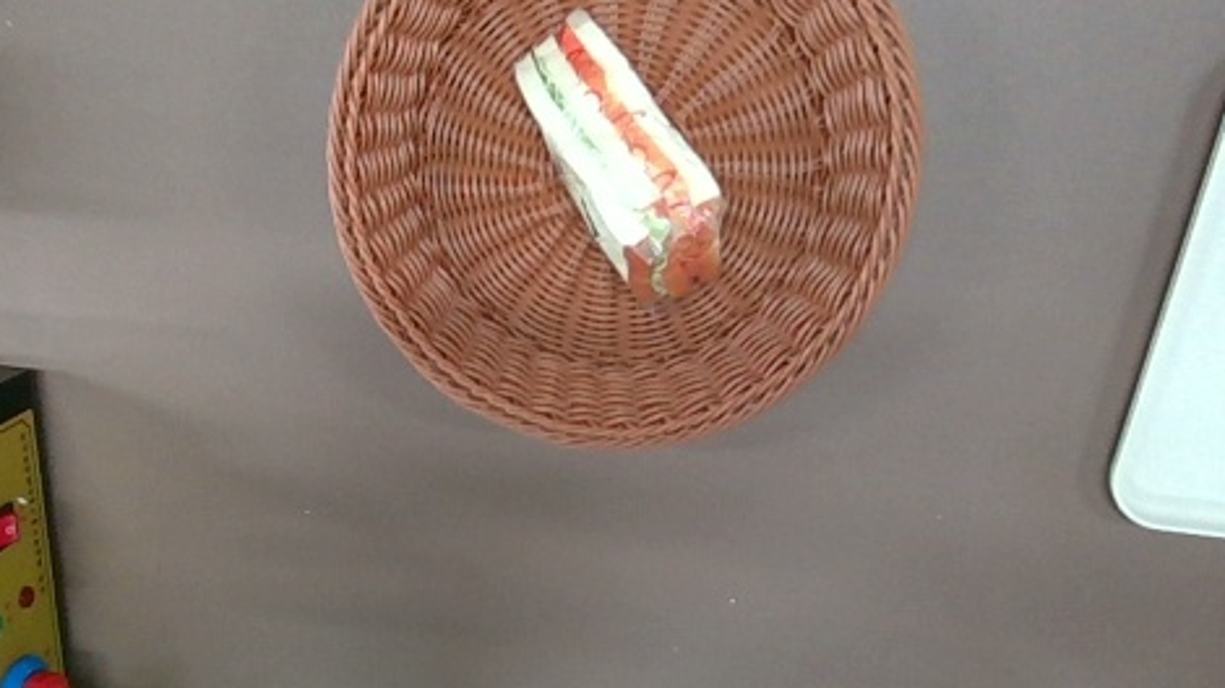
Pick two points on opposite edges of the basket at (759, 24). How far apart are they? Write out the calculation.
Physical span ~ 29.1 cm
Edge pixels: (329, 143), (918, 143)
Span in the image = 918 - 329 = 589 px
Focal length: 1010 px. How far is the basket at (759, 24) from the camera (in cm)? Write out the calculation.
Distance = focal length * physical span / span in the image = 1010 * 29.1 / 589 = 49.9 cm
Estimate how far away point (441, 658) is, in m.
0.678
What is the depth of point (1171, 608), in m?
0.609
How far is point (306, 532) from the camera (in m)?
0.657
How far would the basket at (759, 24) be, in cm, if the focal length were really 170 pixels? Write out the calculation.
Distance = focal length * physical span / span in the image = 170 * 29.1 / 589 = 8.4 cm
